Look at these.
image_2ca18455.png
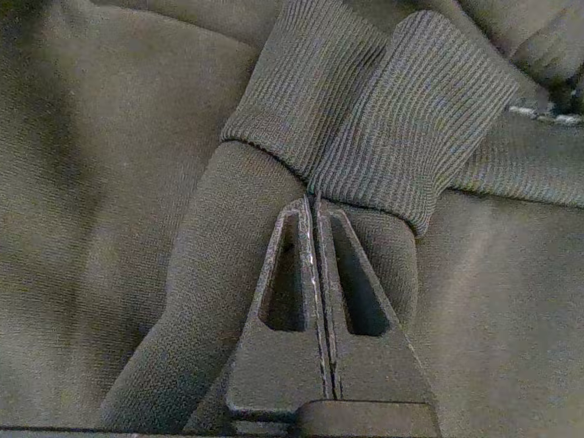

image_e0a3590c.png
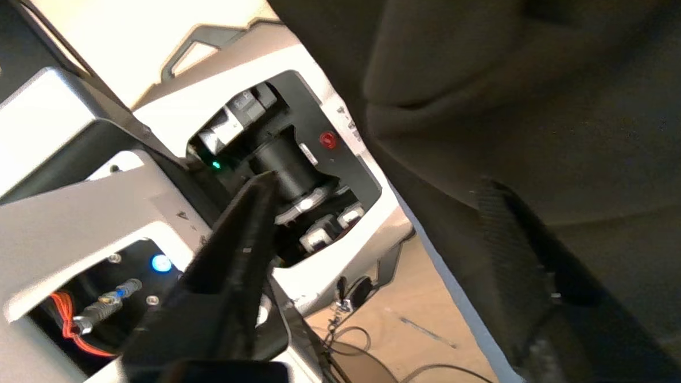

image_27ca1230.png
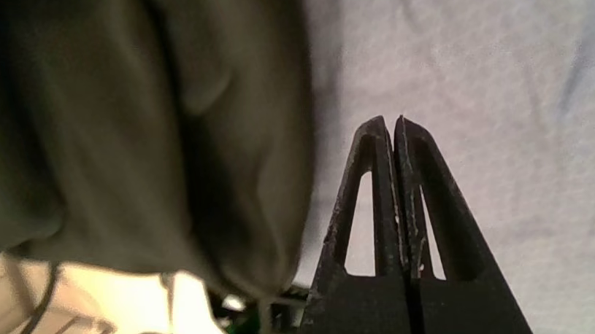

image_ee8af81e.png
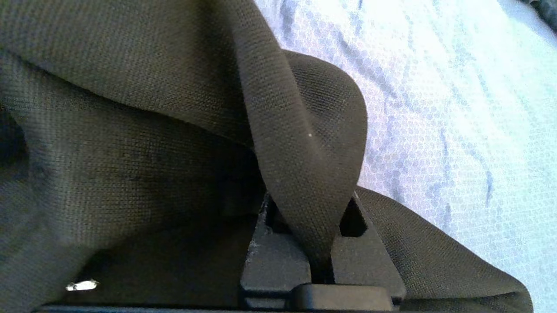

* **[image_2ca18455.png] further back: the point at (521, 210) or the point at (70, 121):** the point at (521, 210)
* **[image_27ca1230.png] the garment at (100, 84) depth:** 25.0 cm
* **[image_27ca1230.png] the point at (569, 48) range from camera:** 18.8 cm
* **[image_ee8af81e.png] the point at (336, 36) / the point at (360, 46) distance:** 2.3 cm
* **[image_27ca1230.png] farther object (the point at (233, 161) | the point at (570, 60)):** the point at (233, 161)
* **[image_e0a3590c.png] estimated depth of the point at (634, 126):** 14.8 cm
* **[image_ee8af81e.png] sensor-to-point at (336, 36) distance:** 23.5 cm
